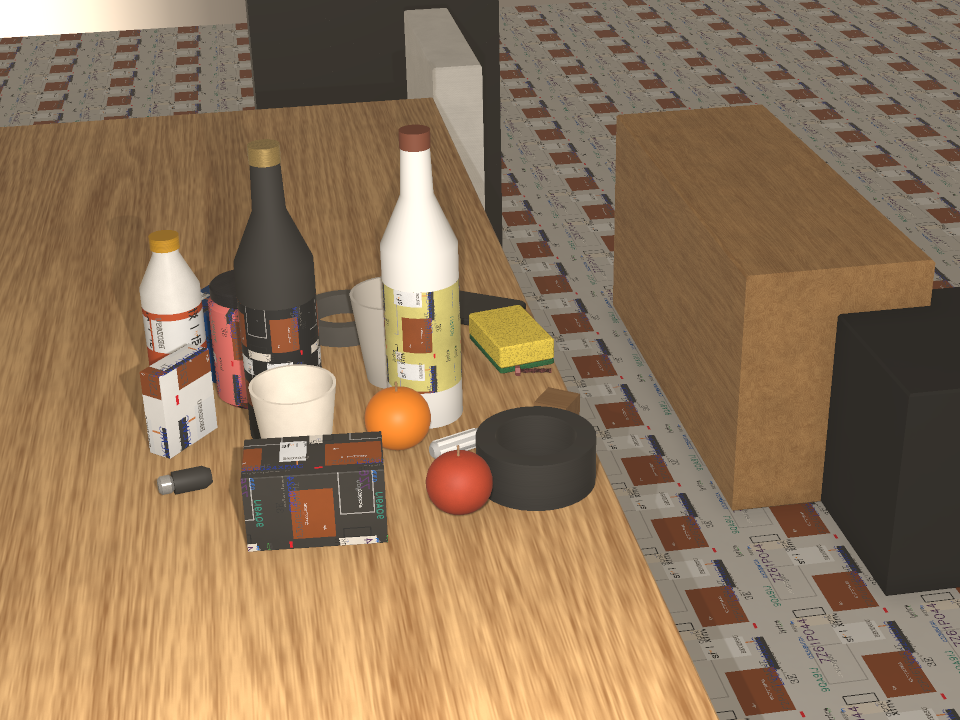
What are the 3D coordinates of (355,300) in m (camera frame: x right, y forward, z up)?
(-0.129, 1.588, 0.062)

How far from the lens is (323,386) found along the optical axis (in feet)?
4.801

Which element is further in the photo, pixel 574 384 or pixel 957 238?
pixel 957 238

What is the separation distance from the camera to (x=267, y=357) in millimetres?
1469

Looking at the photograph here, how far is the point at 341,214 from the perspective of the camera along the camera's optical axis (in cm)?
207.6

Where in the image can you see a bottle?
[273, 278]

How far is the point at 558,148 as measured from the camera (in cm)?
449.0

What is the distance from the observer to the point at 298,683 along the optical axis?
118.8 centimetres

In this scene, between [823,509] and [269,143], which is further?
[823,509]

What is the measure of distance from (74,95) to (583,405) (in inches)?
106.09

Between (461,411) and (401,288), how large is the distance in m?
0.161

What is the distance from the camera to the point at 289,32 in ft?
11.038

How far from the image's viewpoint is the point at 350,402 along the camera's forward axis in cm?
159.6

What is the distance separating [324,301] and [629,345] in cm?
162.6

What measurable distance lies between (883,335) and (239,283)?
1371mm

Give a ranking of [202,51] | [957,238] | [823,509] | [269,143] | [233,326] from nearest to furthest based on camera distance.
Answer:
[269,143], [233,326], [823,509], [957,238], [202,51]

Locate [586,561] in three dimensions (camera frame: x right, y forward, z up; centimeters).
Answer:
(9.2, 132.8, -17.4)

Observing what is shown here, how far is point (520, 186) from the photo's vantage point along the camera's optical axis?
13.823 feet
